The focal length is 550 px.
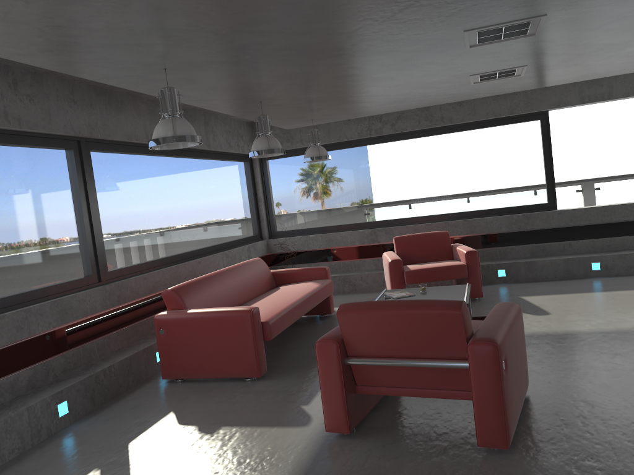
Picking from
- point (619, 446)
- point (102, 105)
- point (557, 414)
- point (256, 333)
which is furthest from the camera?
point (102, 105)

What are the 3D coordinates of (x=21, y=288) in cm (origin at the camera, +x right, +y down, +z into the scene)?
(-252, 44, 469)

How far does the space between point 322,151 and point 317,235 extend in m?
2.25

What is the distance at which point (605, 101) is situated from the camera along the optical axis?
7884mm

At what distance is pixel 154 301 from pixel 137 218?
3.20ft

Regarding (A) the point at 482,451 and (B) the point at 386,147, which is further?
(B) the point at 386,147

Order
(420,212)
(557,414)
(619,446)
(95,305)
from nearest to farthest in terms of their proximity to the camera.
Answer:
(619,446), (557,414), (95,305), (420,212)

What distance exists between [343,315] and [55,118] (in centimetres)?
342

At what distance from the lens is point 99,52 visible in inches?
135

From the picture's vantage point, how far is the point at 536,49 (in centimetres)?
482

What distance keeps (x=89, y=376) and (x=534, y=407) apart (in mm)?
3557

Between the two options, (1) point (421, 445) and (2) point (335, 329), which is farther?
(2) point (335, 329)

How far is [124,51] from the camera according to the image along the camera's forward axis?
3473mm

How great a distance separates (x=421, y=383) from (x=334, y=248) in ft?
19.2

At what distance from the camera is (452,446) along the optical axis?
3294 mm

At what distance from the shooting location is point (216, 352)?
5.01 metres

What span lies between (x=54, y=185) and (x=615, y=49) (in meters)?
5.49

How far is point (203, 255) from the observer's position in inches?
297

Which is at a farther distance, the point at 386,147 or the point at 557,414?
the point at 386,147

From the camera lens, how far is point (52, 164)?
5.16m

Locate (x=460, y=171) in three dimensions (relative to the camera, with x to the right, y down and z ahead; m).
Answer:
(2.28, -1.04, 8.69)

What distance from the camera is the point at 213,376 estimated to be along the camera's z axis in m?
5.06

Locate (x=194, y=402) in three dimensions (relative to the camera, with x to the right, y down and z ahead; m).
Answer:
(-1.03, 1.39, 4.61)
